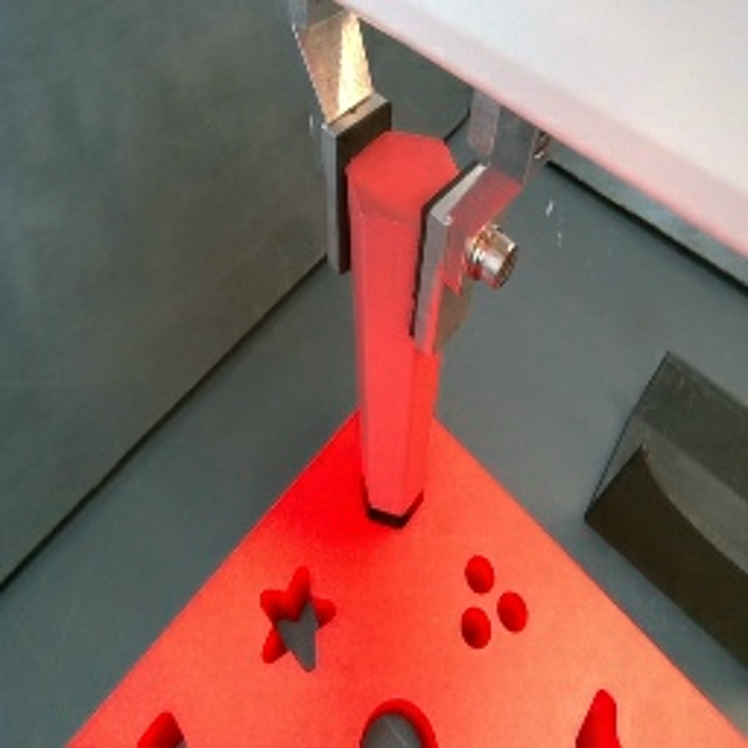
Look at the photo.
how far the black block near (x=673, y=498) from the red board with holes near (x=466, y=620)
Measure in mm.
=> 122
